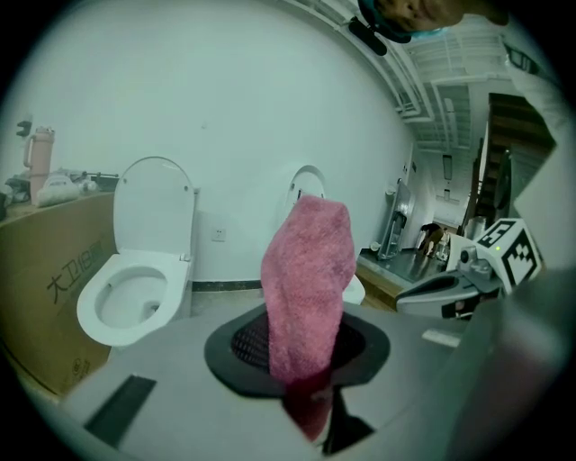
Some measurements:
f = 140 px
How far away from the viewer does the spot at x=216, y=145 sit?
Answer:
63.8 centimeters
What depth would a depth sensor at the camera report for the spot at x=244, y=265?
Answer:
94.4 centimeters
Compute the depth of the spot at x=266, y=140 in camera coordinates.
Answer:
76.0 centimeters
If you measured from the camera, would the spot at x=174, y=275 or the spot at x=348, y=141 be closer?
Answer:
the spot at x=174, y=275
